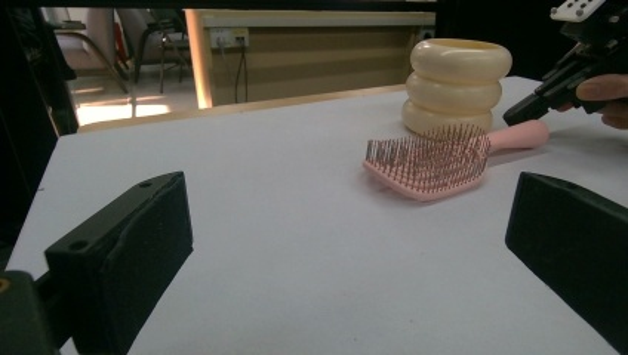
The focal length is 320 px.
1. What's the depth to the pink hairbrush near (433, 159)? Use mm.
~274 mm
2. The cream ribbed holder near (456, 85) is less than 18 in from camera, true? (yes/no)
yes
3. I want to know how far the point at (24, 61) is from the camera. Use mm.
~1062 mm
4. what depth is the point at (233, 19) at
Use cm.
~143.4 cm
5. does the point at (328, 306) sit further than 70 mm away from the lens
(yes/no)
yes
